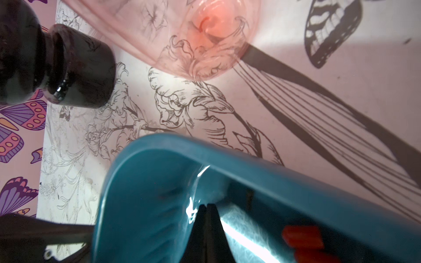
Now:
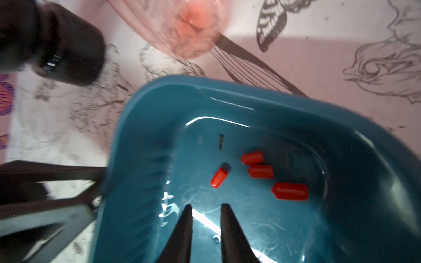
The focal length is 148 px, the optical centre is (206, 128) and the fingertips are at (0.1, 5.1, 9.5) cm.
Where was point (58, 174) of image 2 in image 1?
[46, 240]
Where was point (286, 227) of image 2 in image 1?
out of view
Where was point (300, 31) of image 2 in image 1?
[391, 30]
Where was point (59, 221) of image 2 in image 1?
out of view
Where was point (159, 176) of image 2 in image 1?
[170, 230]
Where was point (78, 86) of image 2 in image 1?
[91, 108]
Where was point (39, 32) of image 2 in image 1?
[43, 57]
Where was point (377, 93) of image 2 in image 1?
out of view
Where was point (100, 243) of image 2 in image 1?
out of view
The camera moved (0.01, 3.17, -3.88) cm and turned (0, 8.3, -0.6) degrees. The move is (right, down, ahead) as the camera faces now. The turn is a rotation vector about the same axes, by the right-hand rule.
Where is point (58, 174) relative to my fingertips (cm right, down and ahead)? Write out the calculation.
In image 1: (46, 240)
Lens distortion: small
Without the rotation = (46, 240) rotated by (0, -8.3, 0.6) degrees = (-11, 260)
Parallax in y = 260 − 174 = 86 px
Pixels from centre = 260 − 128 = 132 px
Depth = (focal length × move down − pixels from centre × move ahead) ÷ parallax = (148 × 3.17 − 132 × (-3.88)) ÷ 86 = (469.16 − (-512.16)) ÷ 86 = 981.32 ÷ 86 = 11.4 cm
Right of the camera ≈ -11.4 cm
Down from the camera ≈ 3.3 cm
Offset = (right, down, depth) − fingertips = (-11.4, 3.3, 11.4) − (0.1, 5.1, 9.5) = (-11.5, -1.8, 1.9) cm
Between the fingers? no
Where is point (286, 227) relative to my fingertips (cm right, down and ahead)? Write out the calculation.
In image 1: out of view, so can't triangulate
Depth by eye ≈ 11.8 cm
Right of the camera ≈ 6.4 cm
Down from the camera ≈ 7.4 cm
Offset = (right, down, depth) − fingertips = (6.4, 7.4, 11.8) − (0.1, 5.1, 9.5) = (6.3, 2.3, 2.3) cm
Between the fingers? no
